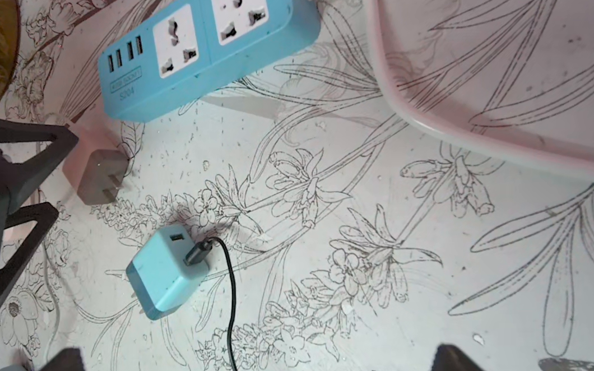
1. quick q: the point at (x=338, y=208) under 9.6 centimeters from the cam?
No
2. what depth is the point at (x=42, y=157) at
Answer in centimeters. Digits only.
20
3. Camera distance of the point at (x=63, y=145)? Answer in centimeters. Digits only.
22
